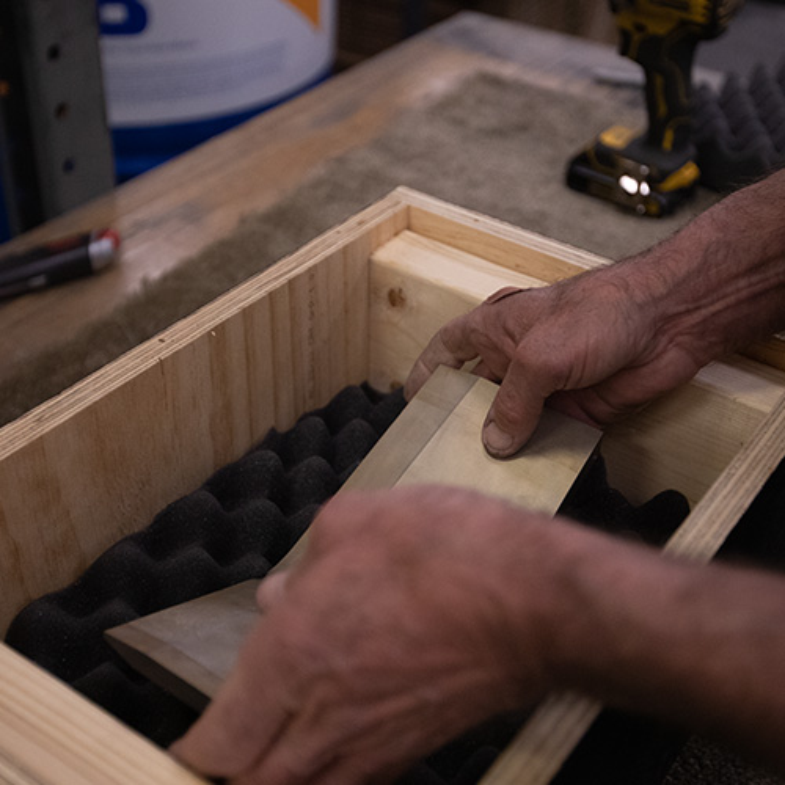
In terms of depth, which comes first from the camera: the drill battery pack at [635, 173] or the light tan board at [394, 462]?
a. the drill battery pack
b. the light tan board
b
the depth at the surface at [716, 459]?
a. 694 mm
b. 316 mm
a
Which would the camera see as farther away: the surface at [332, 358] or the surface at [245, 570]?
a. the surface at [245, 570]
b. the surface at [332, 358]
b
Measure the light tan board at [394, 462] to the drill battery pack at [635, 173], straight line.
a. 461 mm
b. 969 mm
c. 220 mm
a
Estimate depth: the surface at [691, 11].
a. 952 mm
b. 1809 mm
a
